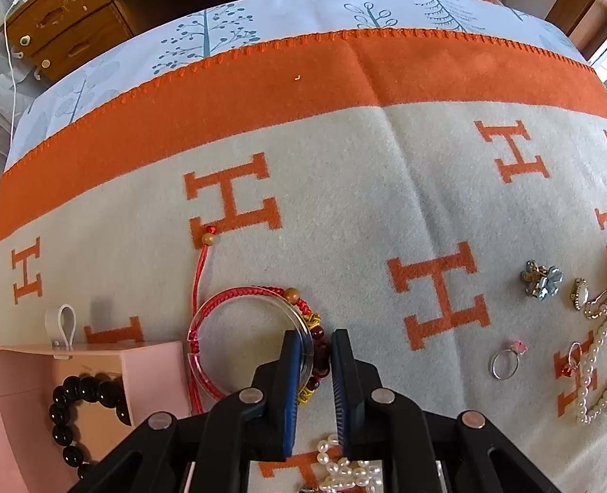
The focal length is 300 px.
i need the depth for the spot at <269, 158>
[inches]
5.8in
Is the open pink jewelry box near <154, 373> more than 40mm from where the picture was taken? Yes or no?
Yes
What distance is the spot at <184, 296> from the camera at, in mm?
135mm
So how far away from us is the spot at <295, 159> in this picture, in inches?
5.8in
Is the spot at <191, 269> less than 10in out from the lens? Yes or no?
Yes
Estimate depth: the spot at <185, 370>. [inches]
5.0in
